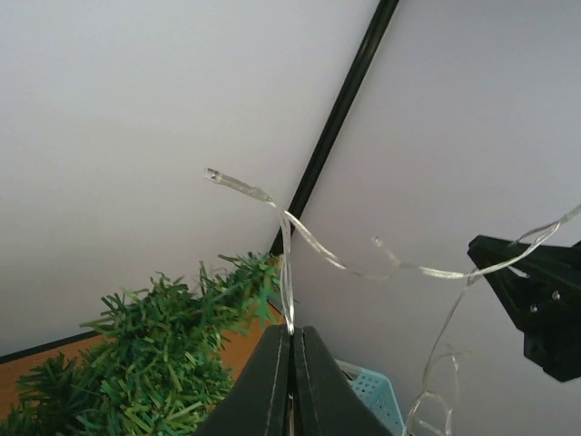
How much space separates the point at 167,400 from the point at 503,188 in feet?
2.27

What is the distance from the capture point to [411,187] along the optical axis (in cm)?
77.9

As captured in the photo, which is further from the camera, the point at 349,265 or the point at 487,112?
the point at 349,265

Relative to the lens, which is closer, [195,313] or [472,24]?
[195,313]

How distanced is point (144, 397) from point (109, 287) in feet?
1.78

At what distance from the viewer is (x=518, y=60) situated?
63.6cm

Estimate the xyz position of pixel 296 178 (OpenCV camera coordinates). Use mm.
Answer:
(23, -103, 908)

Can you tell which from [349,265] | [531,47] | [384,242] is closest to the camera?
[531,47]

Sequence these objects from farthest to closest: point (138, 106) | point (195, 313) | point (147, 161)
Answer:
1. point (147, 161)
2. point (138, 106)
3. point (195, 313)

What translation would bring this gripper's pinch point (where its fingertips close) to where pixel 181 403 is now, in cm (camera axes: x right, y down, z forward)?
(-6.0, 6.8, 10.1)

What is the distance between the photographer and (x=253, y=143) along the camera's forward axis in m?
0.73

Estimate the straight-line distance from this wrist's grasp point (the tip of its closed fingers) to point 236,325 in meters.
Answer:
0.07

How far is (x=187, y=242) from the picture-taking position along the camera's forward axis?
2.441ft

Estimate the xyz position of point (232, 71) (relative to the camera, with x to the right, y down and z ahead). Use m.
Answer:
(-0.092, -0.249, 0.596)

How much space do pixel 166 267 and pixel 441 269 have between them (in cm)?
57.8

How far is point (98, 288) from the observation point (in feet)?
2.10

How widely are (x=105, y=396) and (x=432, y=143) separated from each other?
0.74 metres

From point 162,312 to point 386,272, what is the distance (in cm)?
72.8

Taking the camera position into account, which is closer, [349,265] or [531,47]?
[531,47]

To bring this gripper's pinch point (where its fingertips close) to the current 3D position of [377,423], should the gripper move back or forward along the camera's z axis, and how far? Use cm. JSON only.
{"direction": "back", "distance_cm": 4.2}

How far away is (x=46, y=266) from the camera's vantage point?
545 millimetres

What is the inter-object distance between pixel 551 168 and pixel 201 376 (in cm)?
68.2

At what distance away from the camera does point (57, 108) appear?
1.446ft

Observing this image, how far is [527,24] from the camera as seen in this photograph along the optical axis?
0.62 meters

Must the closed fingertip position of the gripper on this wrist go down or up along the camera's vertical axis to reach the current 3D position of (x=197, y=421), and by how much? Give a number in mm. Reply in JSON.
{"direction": "down", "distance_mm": 82}

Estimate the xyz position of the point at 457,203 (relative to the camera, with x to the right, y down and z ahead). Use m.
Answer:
(0.348, -0.033, 0.721)

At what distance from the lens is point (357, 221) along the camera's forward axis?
0.87 m
